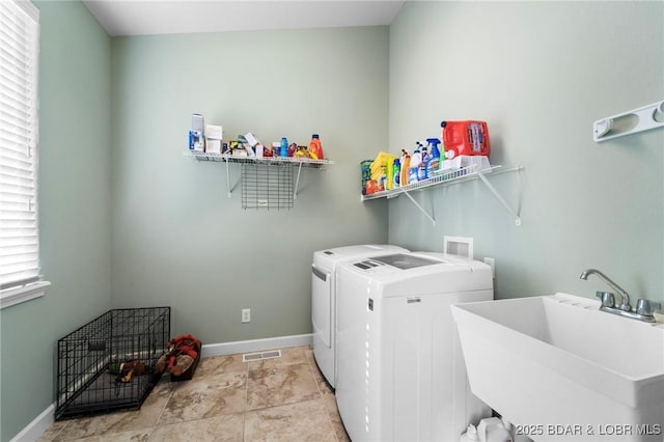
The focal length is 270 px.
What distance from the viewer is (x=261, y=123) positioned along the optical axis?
7.67ft

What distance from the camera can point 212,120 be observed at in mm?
2250

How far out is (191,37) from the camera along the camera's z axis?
223 centimetres

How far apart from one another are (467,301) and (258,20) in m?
2.52

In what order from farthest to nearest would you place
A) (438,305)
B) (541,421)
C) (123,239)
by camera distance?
(123,239)
(438,305)
(541,421)

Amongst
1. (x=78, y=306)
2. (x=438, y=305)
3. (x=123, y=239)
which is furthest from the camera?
(x=123, y=239)

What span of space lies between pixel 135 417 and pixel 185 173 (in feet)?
5.37

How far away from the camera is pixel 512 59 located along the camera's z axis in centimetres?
129

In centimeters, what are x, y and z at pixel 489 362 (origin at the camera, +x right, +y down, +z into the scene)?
(49, 44, 86)

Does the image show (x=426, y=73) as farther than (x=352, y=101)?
No

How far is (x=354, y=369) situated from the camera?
1297mm

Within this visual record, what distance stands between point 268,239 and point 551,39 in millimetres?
2100

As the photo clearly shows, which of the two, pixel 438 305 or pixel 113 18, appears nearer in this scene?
pixel 438 305

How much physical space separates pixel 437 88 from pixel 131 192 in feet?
7.86

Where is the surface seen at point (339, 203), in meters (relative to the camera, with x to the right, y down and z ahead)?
(0.07, -0.16, 2.49)

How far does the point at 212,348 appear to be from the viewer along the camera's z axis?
7.34 feet

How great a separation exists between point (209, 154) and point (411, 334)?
1.78m

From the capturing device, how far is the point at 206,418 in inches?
60.9

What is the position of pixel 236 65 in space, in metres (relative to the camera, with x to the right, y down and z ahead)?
(-0.80, -1.30, 2.30)

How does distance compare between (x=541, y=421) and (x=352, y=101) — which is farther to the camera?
(x=352, y=101)

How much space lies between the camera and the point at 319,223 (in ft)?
8.05

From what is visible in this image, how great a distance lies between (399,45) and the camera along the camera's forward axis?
93.1 inches

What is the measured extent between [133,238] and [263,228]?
989 millimetres
